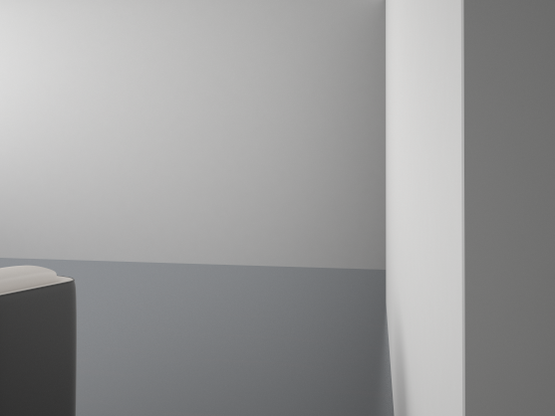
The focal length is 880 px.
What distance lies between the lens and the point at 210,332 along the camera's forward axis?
511 cm

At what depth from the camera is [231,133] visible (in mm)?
7518

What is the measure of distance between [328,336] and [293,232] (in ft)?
8.29

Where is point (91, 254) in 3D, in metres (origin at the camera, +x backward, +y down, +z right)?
(-7.75, 0.41, -1.64)

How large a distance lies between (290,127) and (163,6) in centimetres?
154

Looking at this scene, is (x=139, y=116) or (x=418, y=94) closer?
(x=418, y=94)

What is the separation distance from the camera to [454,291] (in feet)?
3.02

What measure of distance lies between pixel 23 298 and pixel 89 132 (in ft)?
16.7

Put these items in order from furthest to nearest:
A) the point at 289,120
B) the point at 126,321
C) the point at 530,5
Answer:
1. the point at 289,120
2. the point at 126,321
3. the point at 530,5

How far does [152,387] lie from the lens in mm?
4035

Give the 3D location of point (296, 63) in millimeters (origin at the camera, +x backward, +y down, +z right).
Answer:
(-7404, -1232, 163)

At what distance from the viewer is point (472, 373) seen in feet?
2.79

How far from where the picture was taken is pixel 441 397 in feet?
3.64

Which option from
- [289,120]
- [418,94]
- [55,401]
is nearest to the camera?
[418,94]

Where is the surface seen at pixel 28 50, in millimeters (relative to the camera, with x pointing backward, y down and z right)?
(-7652, -1407, -2233)

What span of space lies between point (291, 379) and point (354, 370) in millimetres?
351

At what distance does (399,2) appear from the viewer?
2.81 metres

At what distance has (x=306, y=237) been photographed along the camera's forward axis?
24.7 ft

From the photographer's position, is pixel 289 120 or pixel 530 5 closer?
pixel 530 5

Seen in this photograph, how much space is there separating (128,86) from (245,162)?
4.07ft

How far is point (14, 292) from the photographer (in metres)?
2.69

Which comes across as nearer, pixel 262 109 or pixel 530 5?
pixel 530 5

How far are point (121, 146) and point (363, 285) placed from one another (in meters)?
2.46
